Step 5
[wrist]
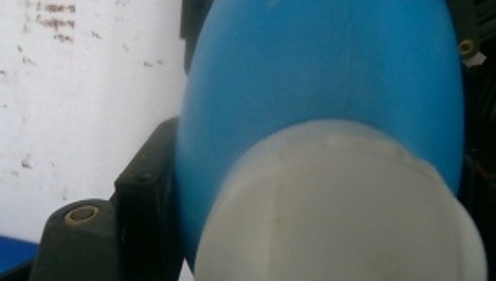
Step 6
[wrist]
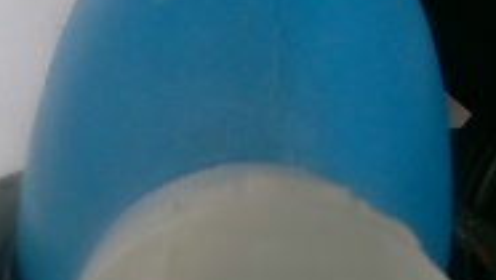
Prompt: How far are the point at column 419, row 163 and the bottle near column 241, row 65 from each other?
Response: 26 mm

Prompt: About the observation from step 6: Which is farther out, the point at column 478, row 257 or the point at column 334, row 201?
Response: The point at column 478, row 257

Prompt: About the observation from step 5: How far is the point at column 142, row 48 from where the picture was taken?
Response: 308 mm

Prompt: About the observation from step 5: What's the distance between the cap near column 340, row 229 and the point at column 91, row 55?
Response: 306 mm

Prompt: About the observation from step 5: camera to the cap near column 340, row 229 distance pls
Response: 55 mm

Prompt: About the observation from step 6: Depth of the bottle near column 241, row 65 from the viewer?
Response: 72 mm

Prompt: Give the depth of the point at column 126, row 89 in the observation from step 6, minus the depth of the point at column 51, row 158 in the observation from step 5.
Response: -270 mm

